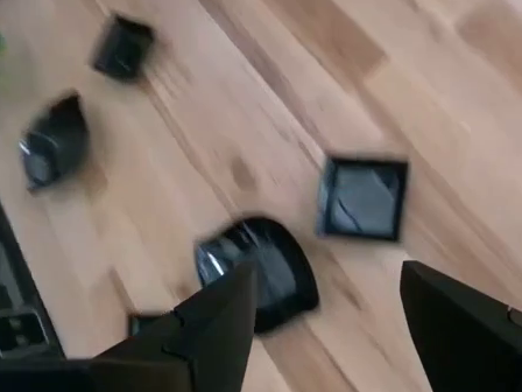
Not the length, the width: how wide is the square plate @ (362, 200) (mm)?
60 mm
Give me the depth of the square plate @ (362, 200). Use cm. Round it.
28 cm
